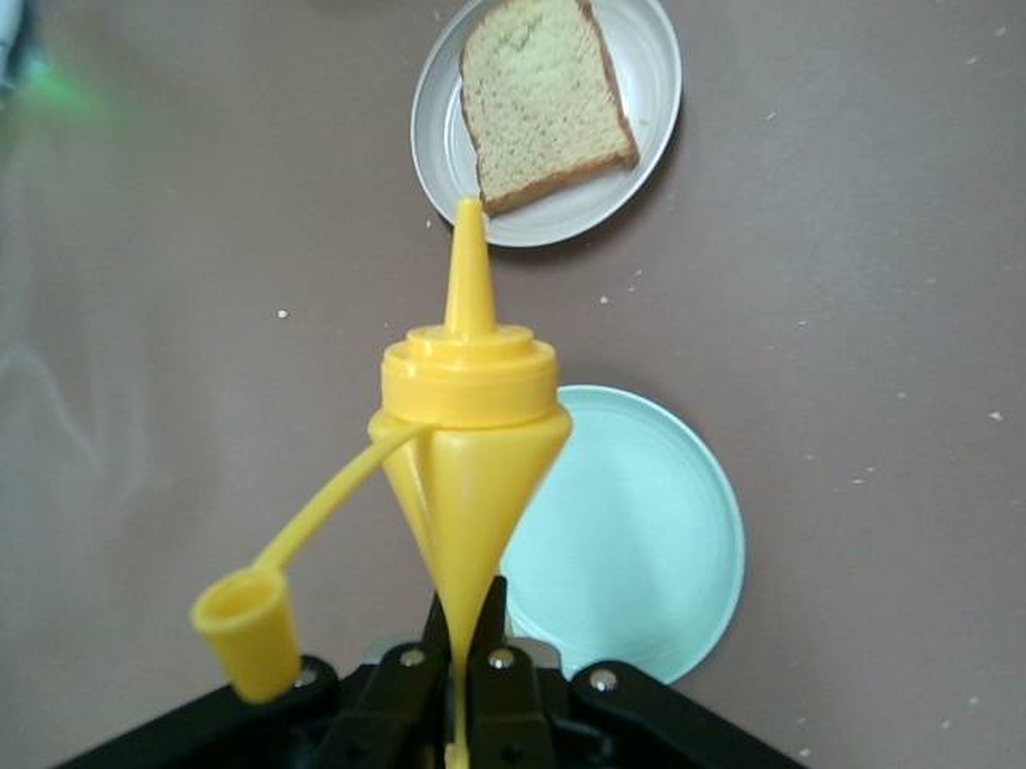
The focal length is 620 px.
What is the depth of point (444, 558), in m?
0.13
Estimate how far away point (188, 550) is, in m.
0.56
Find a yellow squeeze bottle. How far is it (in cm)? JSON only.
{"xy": [475, 377], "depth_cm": 12.1}
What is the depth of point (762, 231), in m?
0.39
